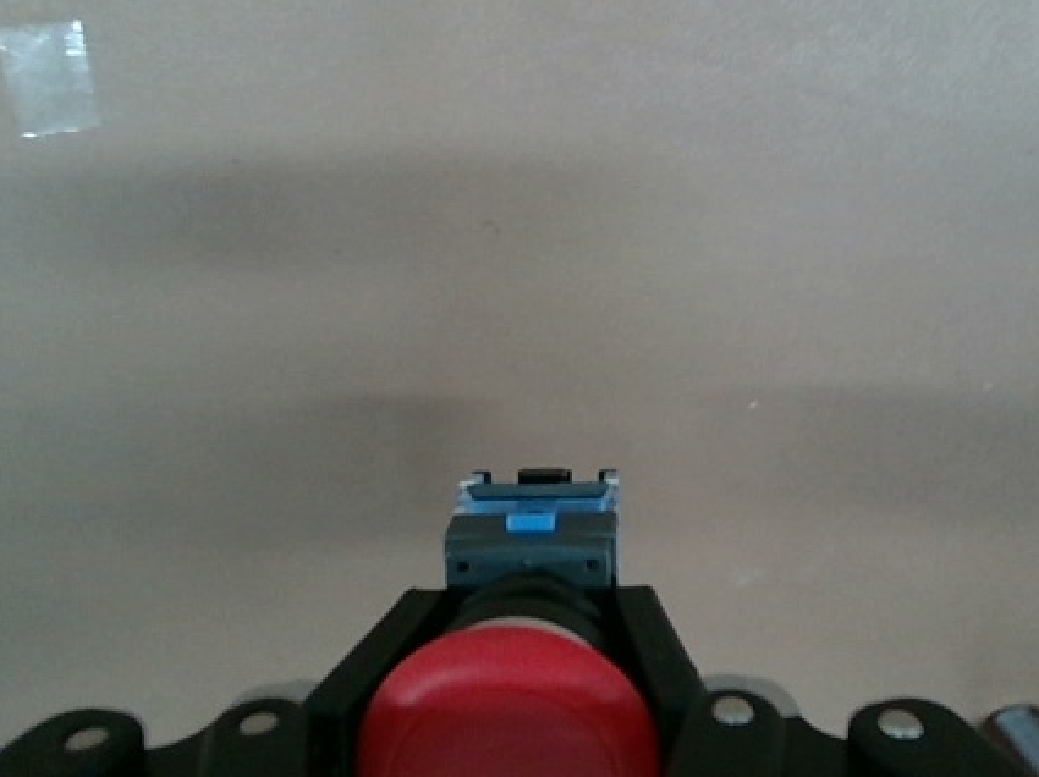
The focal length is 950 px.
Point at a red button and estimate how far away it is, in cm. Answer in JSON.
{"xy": [509, 744], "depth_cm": 11.7}
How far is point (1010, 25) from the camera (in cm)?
25.5
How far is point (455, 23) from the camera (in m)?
0.257
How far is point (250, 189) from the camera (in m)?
0.266
